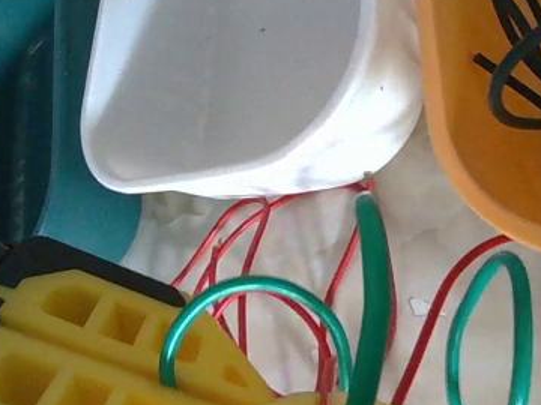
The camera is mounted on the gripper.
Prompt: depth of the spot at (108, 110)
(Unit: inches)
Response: 12 inches.

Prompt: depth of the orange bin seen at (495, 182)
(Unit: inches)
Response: 6 inches.

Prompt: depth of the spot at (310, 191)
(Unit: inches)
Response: 11 inches.

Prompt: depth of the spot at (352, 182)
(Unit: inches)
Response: 10 inches.

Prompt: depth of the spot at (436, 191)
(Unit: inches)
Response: 9 inches.

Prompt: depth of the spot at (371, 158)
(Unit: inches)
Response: 9 inches.

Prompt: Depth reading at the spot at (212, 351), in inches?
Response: 5 inches.

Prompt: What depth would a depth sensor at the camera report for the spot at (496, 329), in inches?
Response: 8 inches.

